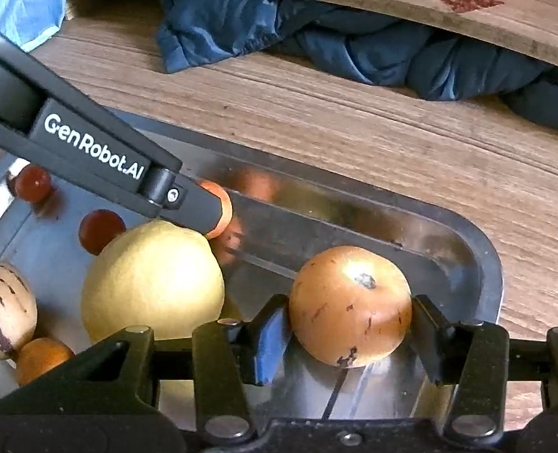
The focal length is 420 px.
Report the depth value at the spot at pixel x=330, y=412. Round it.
16 cm.

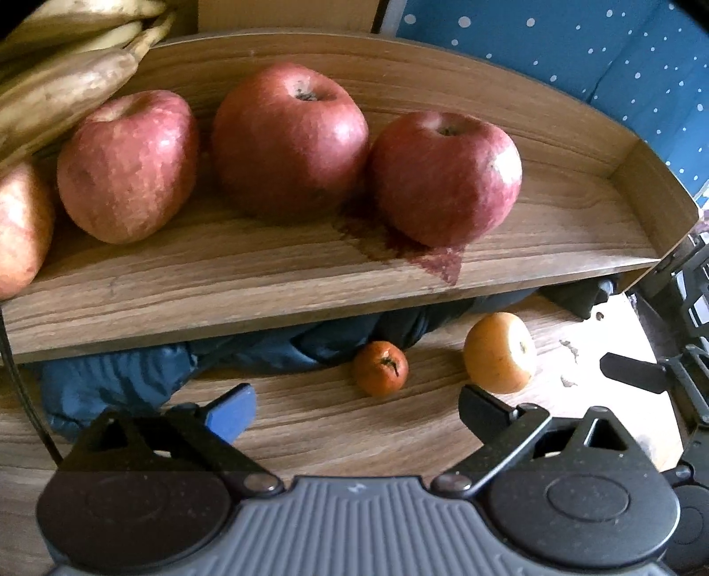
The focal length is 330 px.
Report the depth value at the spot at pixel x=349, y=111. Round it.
11 cm.

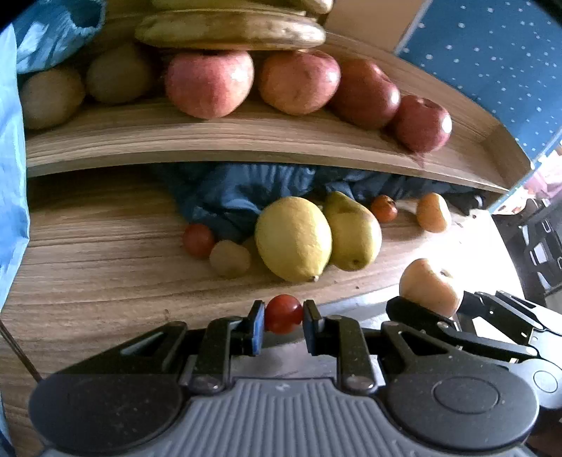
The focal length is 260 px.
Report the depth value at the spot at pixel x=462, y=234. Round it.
32 cm.

